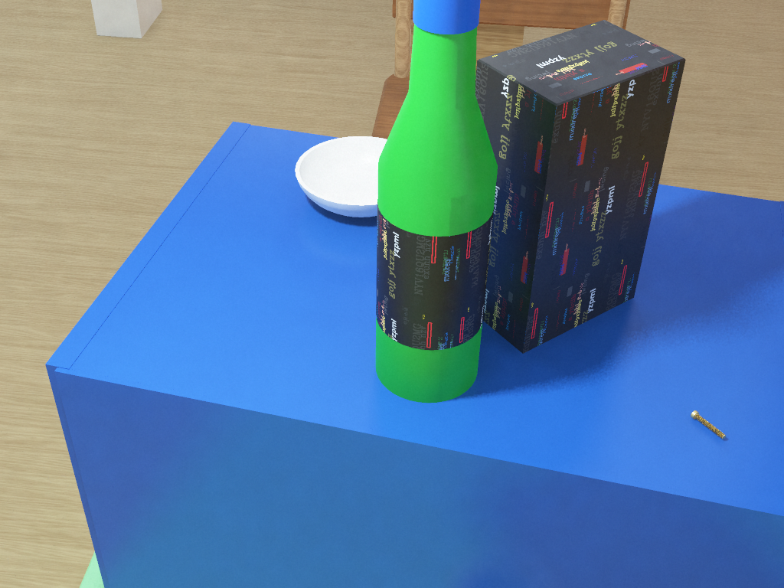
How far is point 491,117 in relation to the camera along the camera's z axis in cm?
54.5

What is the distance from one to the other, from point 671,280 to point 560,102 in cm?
20.9

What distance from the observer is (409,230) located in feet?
1.635

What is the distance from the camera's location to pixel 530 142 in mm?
525

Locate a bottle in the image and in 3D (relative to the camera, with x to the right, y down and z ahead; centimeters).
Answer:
(435,214), at (2.1, -3.8, 48.9)

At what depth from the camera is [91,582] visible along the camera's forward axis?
2.694ft

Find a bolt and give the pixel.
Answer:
(707, 424)

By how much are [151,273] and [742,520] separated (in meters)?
0.387

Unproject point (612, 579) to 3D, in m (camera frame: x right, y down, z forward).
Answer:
(0.125, 0.162, 0.573)

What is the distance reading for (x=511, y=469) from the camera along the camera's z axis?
0.538 metres

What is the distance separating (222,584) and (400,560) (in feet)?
0.458

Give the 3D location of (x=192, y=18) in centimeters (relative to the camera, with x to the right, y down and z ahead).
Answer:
(-63.3, -87.4, 319.7)

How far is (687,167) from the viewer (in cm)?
254.7

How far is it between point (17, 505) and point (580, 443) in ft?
4.452

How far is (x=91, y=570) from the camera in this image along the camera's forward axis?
83.0 centimetres

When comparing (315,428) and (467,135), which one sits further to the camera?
(315,428)

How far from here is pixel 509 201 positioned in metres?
0.558

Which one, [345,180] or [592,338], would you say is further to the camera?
[345,180]

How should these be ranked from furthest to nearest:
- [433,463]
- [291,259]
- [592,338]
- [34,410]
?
1. [34,410]
2. [291,259]
3. [592,338]
4. [433,463]
